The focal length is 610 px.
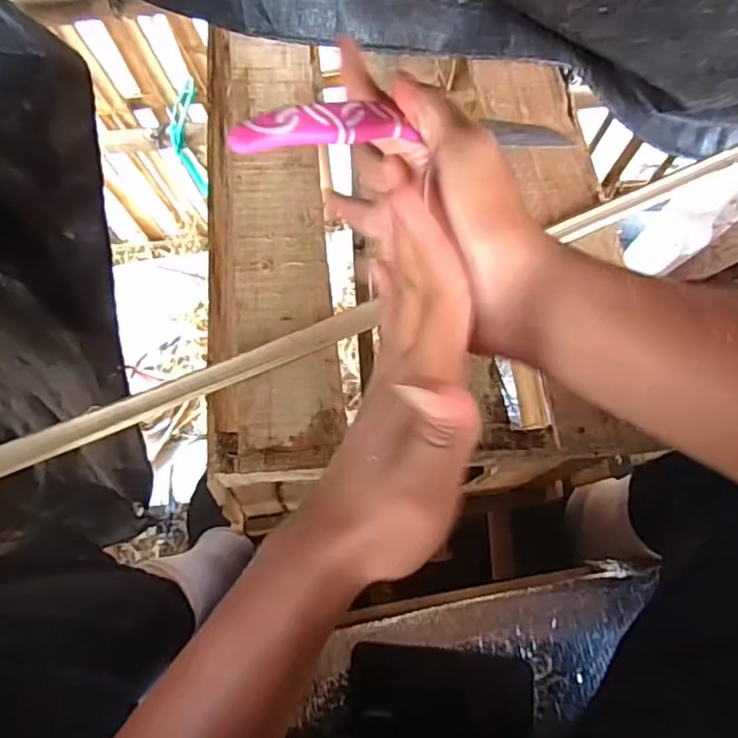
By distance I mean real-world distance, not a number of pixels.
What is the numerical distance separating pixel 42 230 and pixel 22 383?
0.21 m

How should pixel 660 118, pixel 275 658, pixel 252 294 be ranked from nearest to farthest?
1. pixel 275 658
2. pixel 252 294
3. pixel 660 118

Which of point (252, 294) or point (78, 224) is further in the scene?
point (78, 224)

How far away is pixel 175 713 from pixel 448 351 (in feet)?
0.63

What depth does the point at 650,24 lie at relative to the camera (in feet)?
1.69

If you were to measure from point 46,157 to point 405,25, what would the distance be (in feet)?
1.58

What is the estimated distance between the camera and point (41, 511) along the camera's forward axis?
0.75 metres

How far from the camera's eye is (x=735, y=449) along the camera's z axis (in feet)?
0.78

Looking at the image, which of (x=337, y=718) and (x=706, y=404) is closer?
(x=706, y=404)

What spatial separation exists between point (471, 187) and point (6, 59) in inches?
26.36

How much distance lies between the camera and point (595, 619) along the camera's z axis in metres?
0.56

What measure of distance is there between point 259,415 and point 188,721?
21.0cm

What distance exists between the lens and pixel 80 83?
0.72 m

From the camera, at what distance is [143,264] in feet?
4.54

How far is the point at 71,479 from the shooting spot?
79.6 centimetres

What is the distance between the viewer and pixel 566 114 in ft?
1.82

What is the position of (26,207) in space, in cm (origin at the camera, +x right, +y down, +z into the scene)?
(-43.8, -20.9, 77.1)

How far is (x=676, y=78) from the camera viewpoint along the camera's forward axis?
0.60 meters

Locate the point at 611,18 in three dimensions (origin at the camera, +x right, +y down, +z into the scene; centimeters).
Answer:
(20.9, -30.2, 50.4)

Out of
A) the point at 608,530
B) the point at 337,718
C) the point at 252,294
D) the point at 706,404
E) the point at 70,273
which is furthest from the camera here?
the point at 70,273

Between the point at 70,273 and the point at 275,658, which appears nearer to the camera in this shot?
the point at 275,658

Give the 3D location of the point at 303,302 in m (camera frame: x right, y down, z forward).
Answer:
(-0.051, -0.053, 0.477)

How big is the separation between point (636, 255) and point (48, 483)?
3.380 ft
